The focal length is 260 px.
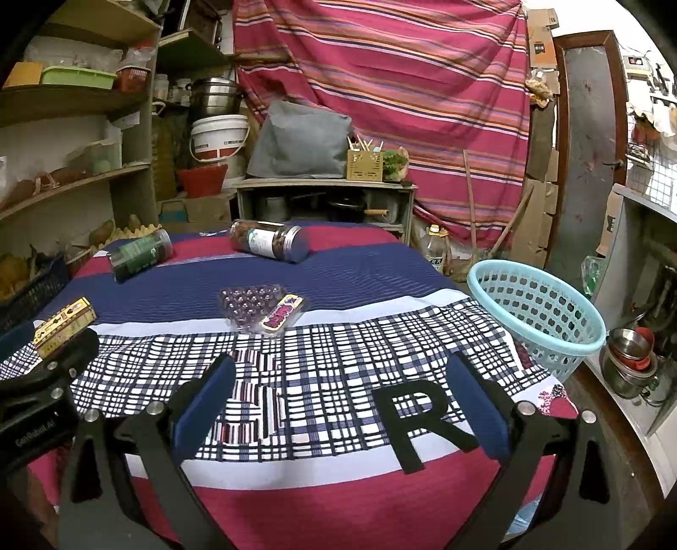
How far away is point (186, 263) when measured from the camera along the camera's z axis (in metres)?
0.411

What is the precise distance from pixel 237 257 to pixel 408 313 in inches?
12.04

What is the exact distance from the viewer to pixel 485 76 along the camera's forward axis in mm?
1096

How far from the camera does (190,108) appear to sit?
0.963 meters

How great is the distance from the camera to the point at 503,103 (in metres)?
1.184

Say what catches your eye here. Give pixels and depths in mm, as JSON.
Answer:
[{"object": "turquoise basket", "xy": [538, 317], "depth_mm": 401}]

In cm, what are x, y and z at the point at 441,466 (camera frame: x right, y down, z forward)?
(6.9, 12.7, 13.3)

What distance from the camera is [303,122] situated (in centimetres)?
99.1

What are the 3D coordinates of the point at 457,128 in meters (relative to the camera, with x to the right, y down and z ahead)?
(0.721, -0.914, 1.287)

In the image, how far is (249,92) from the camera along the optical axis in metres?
1.134

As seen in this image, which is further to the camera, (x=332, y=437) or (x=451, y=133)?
(x=451, y=133)

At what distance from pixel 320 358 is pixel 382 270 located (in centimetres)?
19.3

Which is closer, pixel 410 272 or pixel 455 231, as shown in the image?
pixel 410 272

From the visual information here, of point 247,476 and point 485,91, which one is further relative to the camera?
point 485,91

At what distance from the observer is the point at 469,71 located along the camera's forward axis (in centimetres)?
106.8

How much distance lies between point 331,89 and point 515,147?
125.9cm

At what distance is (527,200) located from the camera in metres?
1.486

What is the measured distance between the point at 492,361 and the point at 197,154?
1.384 meters
